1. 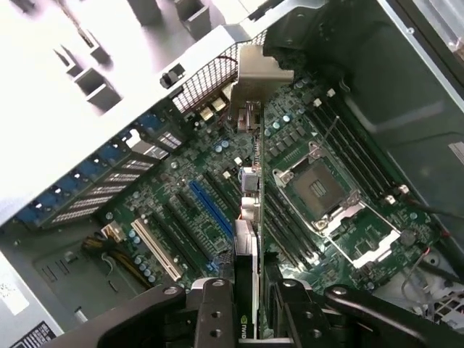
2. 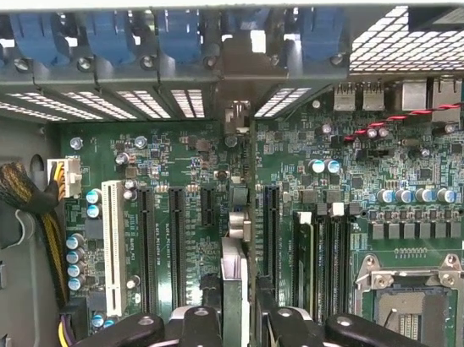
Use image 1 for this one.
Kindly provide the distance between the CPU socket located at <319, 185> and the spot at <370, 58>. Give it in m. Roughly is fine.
approx. 0.15m
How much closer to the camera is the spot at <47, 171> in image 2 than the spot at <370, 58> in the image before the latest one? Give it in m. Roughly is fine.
0.06m
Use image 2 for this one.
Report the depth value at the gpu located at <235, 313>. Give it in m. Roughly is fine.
approx. 0.13m
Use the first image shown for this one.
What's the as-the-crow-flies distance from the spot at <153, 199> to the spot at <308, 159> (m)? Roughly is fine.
approx. 0.19m
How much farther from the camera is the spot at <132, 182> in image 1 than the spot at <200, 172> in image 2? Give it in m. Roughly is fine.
0.12m
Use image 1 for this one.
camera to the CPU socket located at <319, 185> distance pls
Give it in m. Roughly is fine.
approx. 0.35m
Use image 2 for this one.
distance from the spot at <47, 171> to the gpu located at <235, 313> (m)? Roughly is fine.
approx. 0.15m
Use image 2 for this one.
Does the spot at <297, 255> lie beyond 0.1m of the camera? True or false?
true
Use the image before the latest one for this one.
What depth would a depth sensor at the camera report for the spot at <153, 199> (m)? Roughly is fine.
approx. 0.35m
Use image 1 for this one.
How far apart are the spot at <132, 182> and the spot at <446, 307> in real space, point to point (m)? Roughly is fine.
approx. 0.40m
